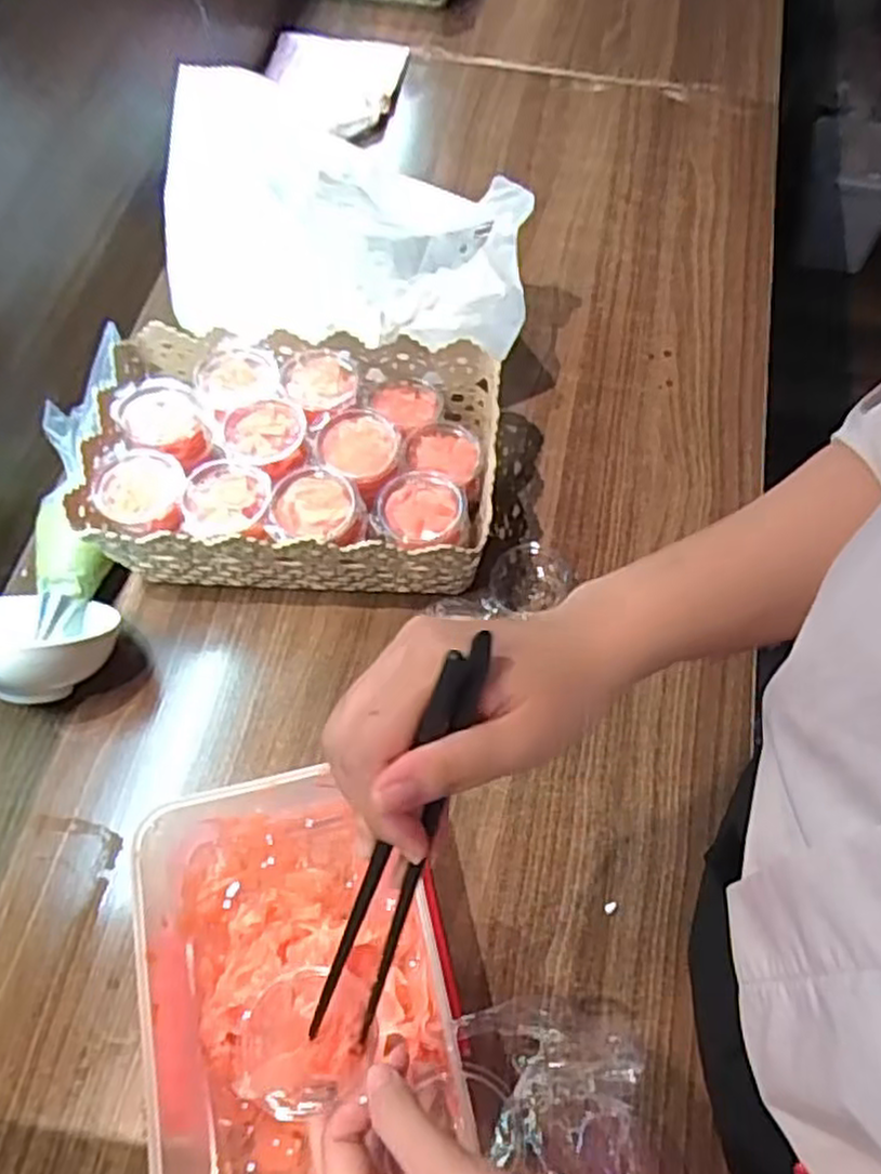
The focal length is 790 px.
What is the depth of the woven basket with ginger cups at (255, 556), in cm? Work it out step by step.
Opposite edges: (84, 446), (494, 479)
Actual span ≈ 32.4 cm
Span in pixels = √((494 − 84)² + (479 − 446)²) = 411 px
Depth = focal length × actual span ÷ span in pixels = 790 × 32.4 ÷ 411 = 62.3 cm
